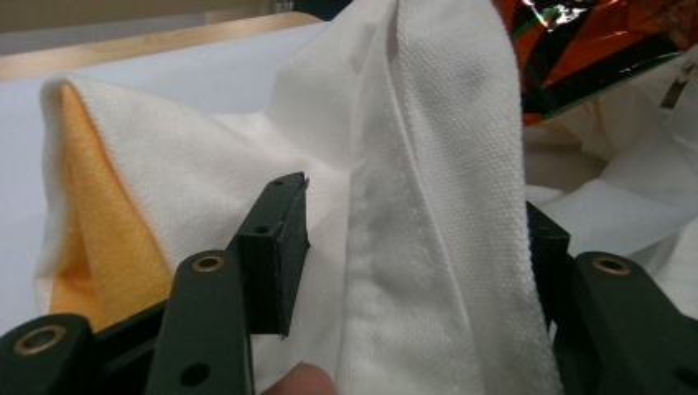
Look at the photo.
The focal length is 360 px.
Of the surface at [20, 221] and the surface at [198, 297], the one farther from the camera is the surface at [20, 221].
The straight-line distance between the surface at [35, 239] and the surface at [428, 129] is 17.0cm.
Of the surface at [27, 204] and the surface at [257, 293], the camera is closer to the surface at [257, 293].
